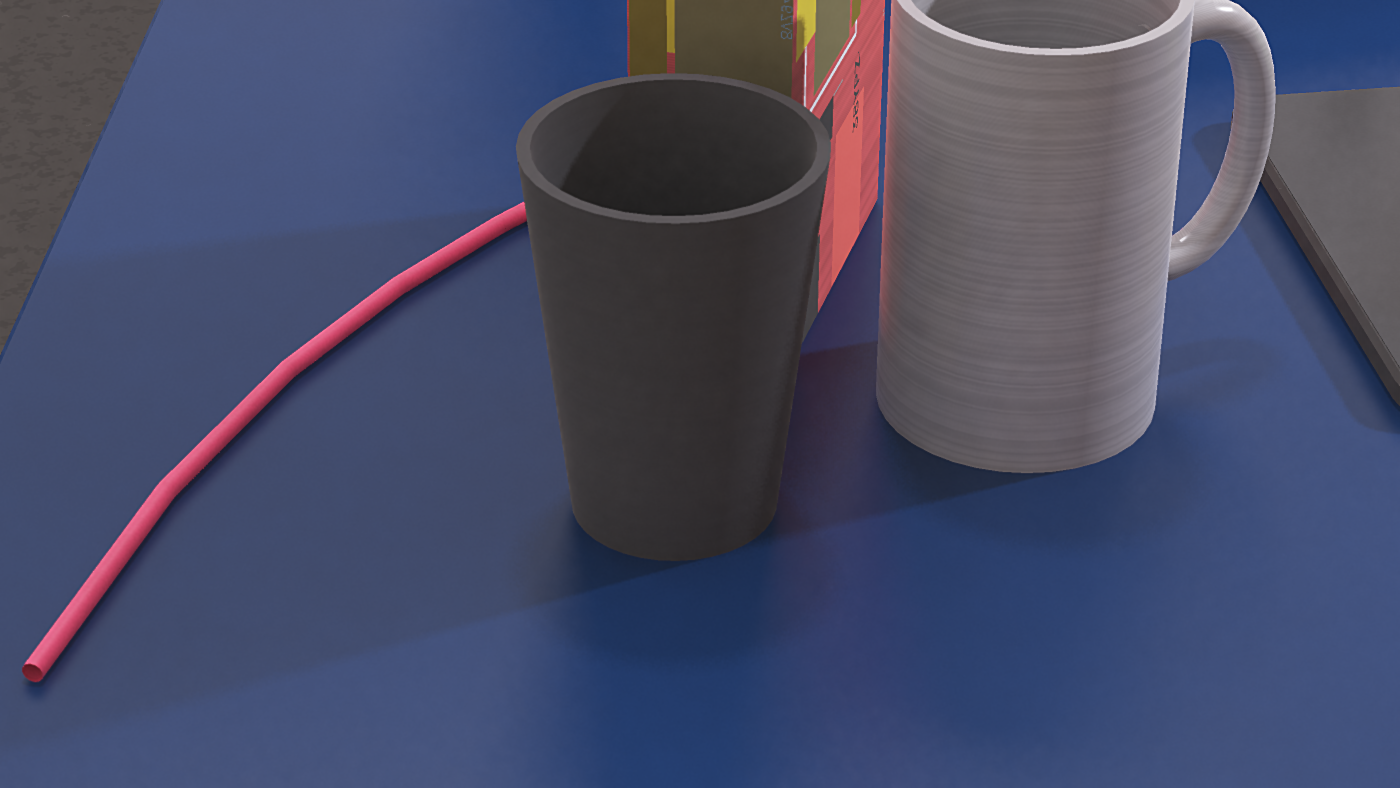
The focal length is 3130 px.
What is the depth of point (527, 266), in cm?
81.1
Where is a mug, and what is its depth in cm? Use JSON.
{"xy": [1046, 216], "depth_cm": 69.4}
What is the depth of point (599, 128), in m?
0.697
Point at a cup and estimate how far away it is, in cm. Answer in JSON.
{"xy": [673, 299], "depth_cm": 65.5}
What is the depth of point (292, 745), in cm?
64.7
